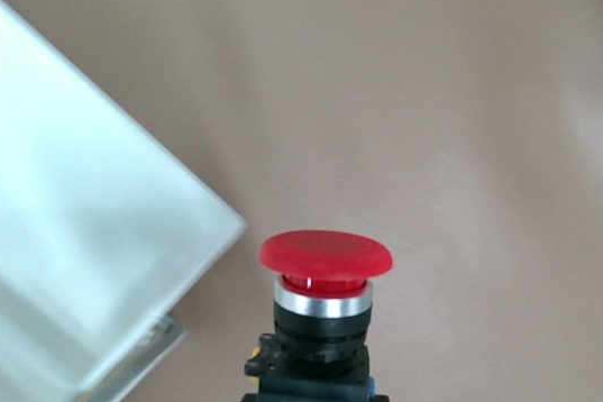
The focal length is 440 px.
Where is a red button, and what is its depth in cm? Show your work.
Location: (319, 262)
Opposite edges: (263, 264), (392, 264)
Size in the image = 392 − 263 = 129 px
Actual size ≈ 3.7 cm
Distance from the camera = focal length × actual size / size in the image = 440 × 3.7 / 129 = 12.6 cm
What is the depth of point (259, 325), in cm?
46.8
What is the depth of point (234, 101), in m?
0.445
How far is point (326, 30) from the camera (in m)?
0.448
